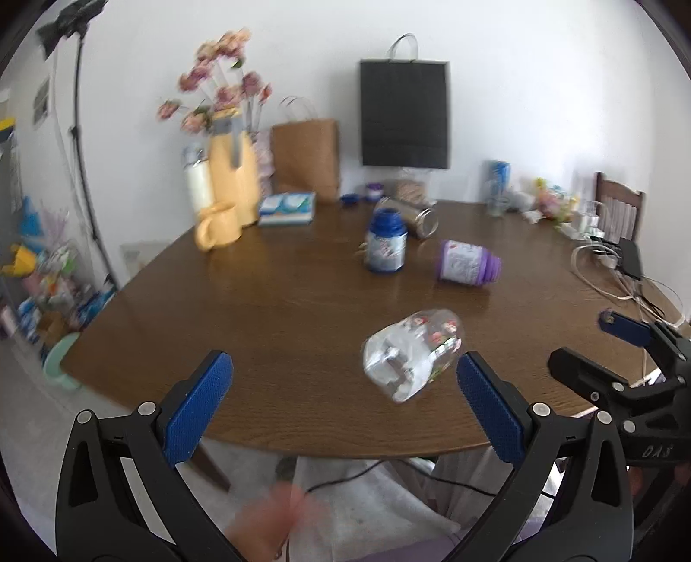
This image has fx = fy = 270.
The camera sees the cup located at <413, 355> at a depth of 21.1 centimetres.
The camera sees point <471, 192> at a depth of 82.2 centimetres.
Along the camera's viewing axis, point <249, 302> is 37.8 centimetres out.
